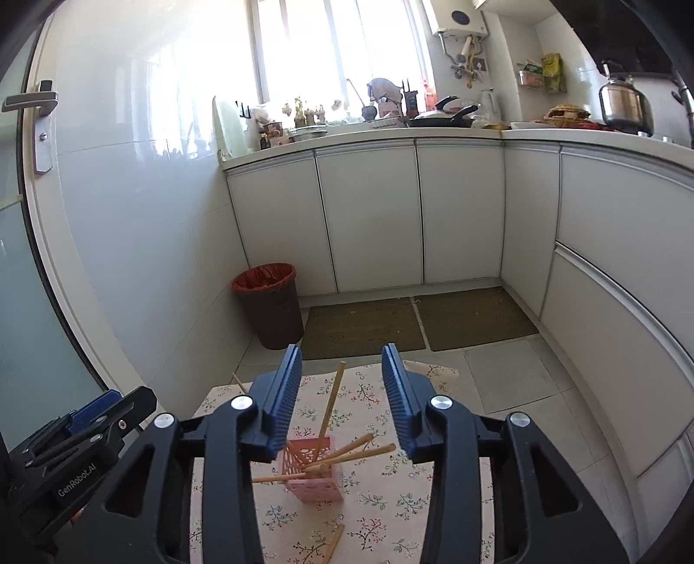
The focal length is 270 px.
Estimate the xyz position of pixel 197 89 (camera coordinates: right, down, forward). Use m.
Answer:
(-0.583, -0.794, 0.736)

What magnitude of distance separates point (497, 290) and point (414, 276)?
1.516ft

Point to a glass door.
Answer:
(26, 260)

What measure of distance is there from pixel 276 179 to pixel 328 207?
24.8 centimetres

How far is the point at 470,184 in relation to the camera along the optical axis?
983mm

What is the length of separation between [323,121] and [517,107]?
3.798ft

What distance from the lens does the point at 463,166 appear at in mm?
951

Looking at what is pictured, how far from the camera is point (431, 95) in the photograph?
125.3 cm

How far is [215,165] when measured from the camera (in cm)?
94.2

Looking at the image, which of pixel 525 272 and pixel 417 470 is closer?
pixel 417 470

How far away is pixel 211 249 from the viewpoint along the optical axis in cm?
91.8

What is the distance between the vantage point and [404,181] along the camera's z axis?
100.8cm

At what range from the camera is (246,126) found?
119.9 centimetres

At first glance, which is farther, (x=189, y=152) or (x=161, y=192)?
(x=189, y=152)

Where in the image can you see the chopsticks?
(332, 401)

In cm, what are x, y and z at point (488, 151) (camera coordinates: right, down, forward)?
(61.7, -57.0, 90.5)

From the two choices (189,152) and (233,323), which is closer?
(189,152)

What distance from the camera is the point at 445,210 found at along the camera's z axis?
41.32 inches

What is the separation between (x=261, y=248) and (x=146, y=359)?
0.753m
